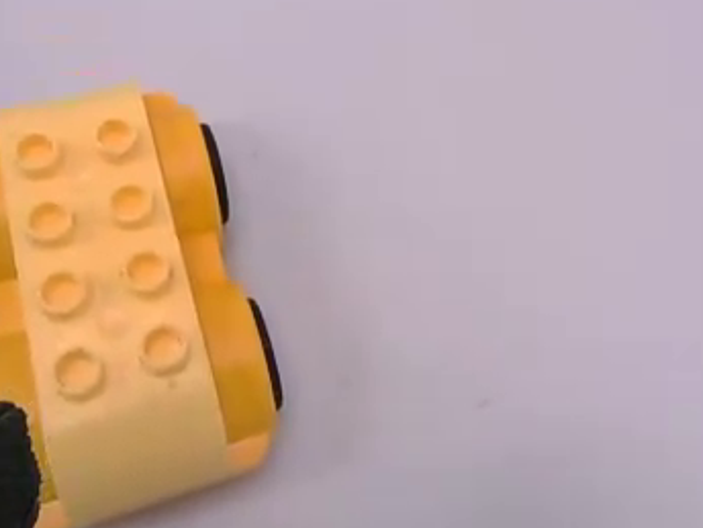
Input: distance gripper fingertips→the studded yellow block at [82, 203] (inches)? Roughly is fine.
Output: 4
